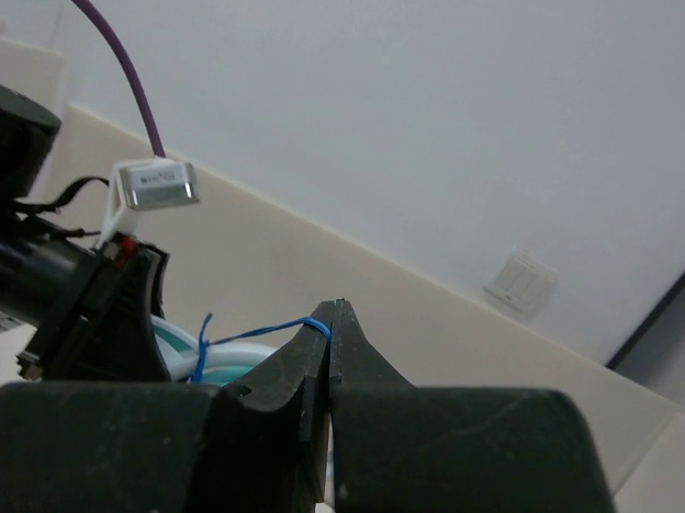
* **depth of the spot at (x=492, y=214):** 0.73 metres
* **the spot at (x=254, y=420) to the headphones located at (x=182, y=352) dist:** 0.27 metres
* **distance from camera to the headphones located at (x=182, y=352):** 0.29 metres
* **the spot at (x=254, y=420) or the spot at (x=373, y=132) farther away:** the spot at (x=373, y=132)
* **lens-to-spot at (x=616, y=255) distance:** 0.69 metres
